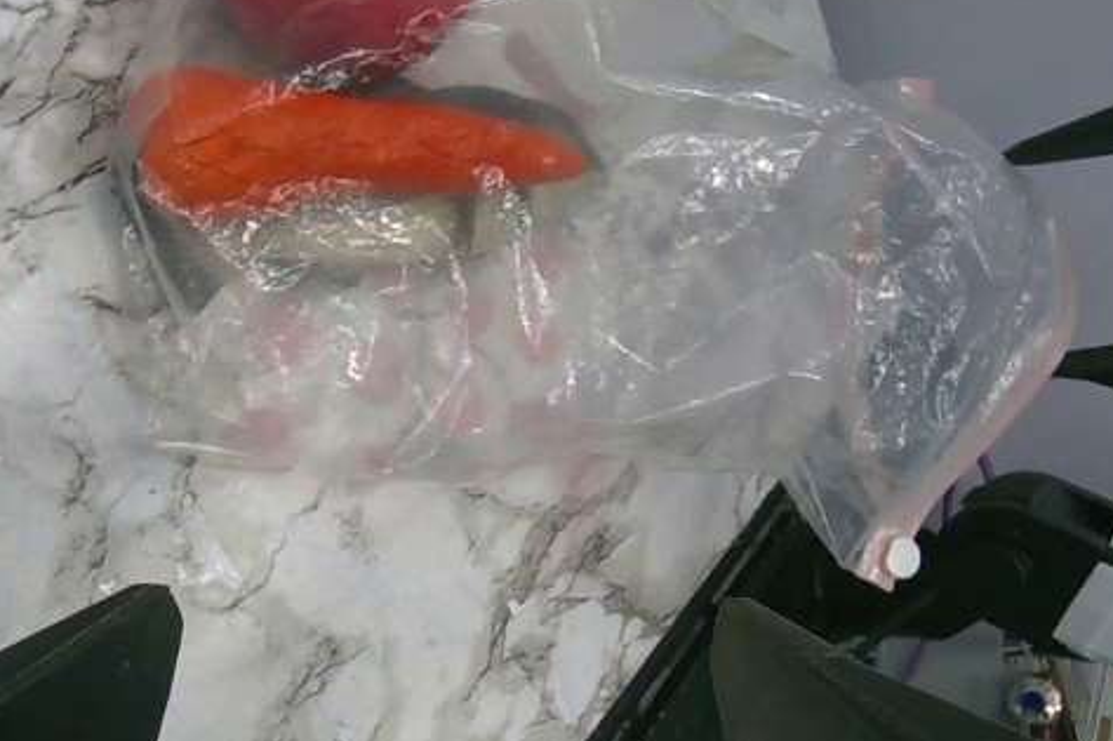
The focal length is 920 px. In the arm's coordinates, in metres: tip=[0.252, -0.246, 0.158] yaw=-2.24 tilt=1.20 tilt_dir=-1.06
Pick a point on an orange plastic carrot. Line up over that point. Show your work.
Orange plastic carrot: at (236, 142)
Spot straight below the gripper: (85, 635)
Offset right in the image ≈ 0.014 m
Offset up in the image ≈ 0.132 m
Image right, in the arm's axes = (cos(yaw), sin(yaw)) = (cos(-2.24), sin(-2.24)) = (-0.620, -0.784)
Image up, in the arm's axes = (-sin(yaw), cos(yaw)) = (0.784, -0.620)
Move = offset right × image right + offset up × image up = 0.014 × (-0.620, -0.784) + 0.132 × (0.784, -0.620) = (0.095, -0.093) m
Goal = tip + move = (0.252, -0.246) + (0.095, -0.093) = (0.347, -0.339) m
Length of the move = √(0.095² + (-0.093)²) = 0.133 m
Lined up before moving (within 0.02 m)? 0.133 ≥ 0.02, so no
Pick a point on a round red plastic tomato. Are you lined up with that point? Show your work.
Round red plastic tomato: at (356, 1)
Spot straight below the gripper: (85, 635)
Offset right in the image ≈ 0.038 m
Offset up in the image ≈ 0.177 m
Image right, in the arm's axes = (cos(yaw), sin(yaw)) = (cos(-2.24), sin(-2.24)) = (-0.620, -0.784)
Image up, in the arm's axes = (-sin(yaw), cos(yaw)) = (0.784, -0.620)
Move = offset right × image right + offset up × image up = 0.038 × (-0.620, -0.784) + 0.177 × (0.784, -0.620) = (0.115, -0.140) m
Goal = tip + move = (0.252, -0.246) + (0.115, -0.140) = (0.367, -0.386) m
Length of the move = √(0.115² + (-0.140)²) = 0.181 m
Lined up (within 0.02 m)? 0.181 ≥ 0.02, so no
